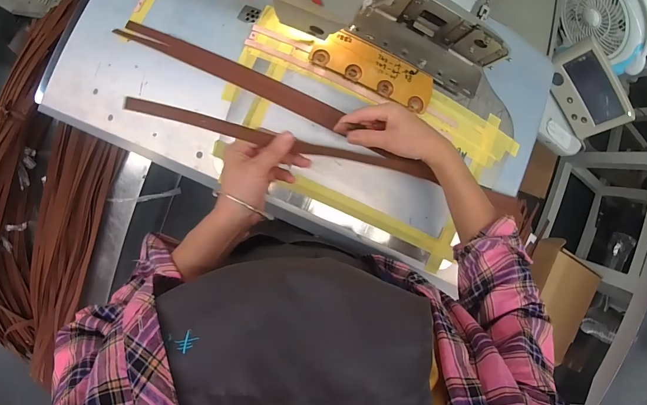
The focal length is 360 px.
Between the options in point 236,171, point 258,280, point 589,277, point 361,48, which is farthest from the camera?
point 589,277

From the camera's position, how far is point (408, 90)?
0.500m

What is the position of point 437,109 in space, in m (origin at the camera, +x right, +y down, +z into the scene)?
(0.178, -0.146, 0.533)

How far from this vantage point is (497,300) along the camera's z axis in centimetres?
35.5

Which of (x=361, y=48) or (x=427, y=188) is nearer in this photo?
(x=361, y=48)

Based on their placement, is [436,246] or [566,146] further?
[566,146]

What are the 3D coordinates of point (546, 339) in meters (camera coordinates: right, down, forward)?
(0.244, 0.141, 0.315)

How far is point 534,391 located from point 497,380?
5.0 cm

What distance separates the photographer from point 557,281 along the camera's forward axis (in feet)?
2.837

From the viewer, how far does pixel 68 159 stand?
2.144 feet

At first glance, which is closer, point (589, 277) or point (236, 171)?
point (236, 171)

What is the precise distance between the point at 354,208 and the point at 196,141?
0.828 feet

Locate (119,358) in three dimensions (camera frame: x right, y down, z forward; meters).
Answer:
(-0.137, 0.104, 0.199)

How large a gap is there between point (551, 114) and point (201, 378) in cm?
84.7

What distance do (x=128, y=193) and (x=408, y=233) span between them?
0.610 m

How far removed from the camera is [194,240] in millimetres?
363

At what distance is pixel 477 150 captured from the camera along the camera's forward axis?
0.545 meters

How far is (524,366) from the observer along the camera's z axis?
25.9 centimetres

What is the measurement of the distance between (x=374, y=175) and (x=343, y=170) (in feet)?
0.154

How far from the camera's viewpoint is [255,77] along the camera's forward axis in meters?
0.497

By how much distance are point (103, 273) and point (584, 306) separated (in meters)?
1.401

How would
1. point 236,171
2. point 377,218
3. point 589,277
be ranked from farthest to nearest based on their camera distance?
point 589,277, point 377,218, point 236,171

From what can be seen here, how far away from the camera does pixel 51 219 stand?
2.172 ft
